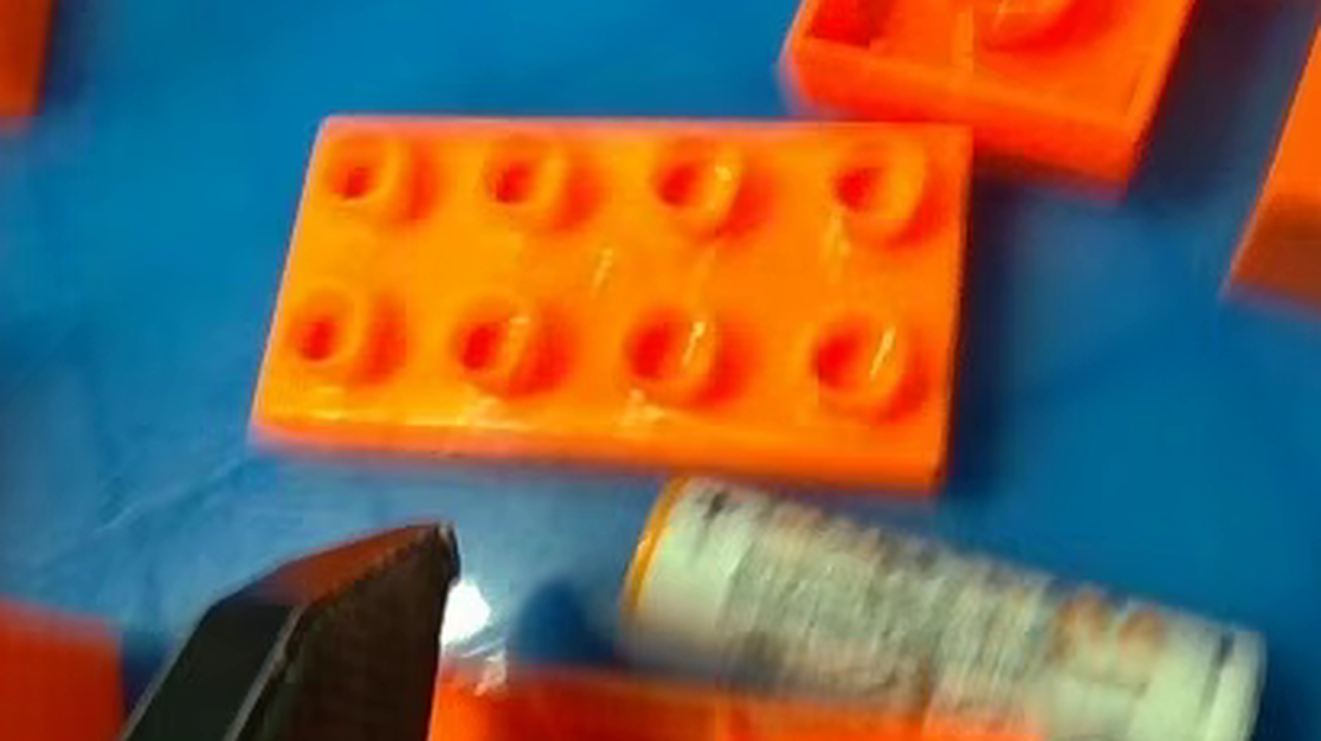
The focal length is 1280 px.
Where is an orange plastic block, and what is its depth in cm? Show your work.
Pixel: (710, 298)
Endpoints: (288, 263), (956, 309)
Size in the image = √((956 - 288)² + (309 - 263)²) = 670 px
Physical size ≈ 6.3 cm
Distance = focal length · physical size / size in the image = 1280 · 6.3 / 670 = 12.0 cm
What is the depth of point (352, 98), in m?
0.136
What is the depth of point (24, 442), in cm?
13.0
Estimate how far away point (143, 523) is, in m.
0.125
